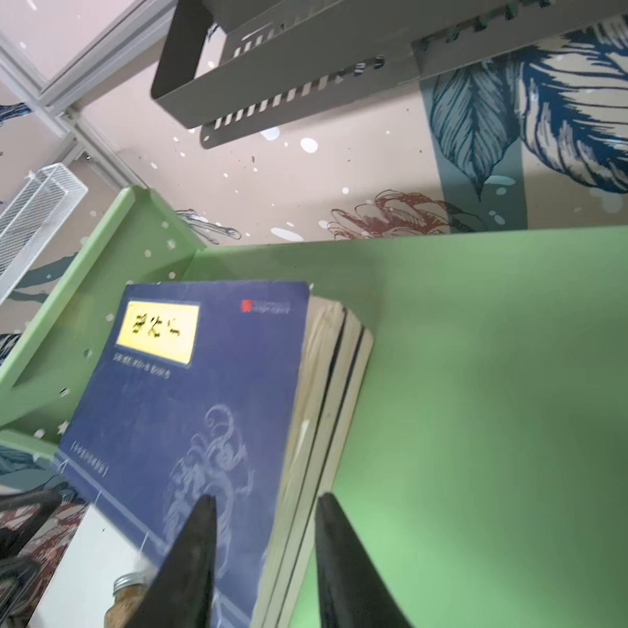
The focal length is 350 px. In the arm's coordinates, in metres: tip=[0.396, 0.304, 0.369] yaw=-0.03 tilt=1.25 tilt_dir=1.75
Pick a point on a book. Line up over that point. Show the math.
Book: at (212, 402)
Spot straight below the gripper: (363, 555)
Gap right in the image ≈ -0.048 m
Gap up in the image ≈ 0.058 m
Image right, in the arm's axes = (cos(yaw), sin(yaw)) = (cos(-0.03), sin(-0.03)) = (1.000, -0.030)
Image up, in the arm's axes = (-sin(yaw), cos(yaw)) = (0.030, 1.000)
Move = gap right × image right + gap up × image up = -0.048 × (1.000, -0.030) + 0.058 × (0.030, 1.000) = (-0.046, 0.059) m
Target = tip + move = (0.396, 0.304) + (-0.046, 0.059) = (0.350, 0.363) m
Length of the move = √((-0.046)² + 0.059²) = 0.075 m
Lined up before moving (within 0.02 m)? 0.075 ≥ 0.02, so no
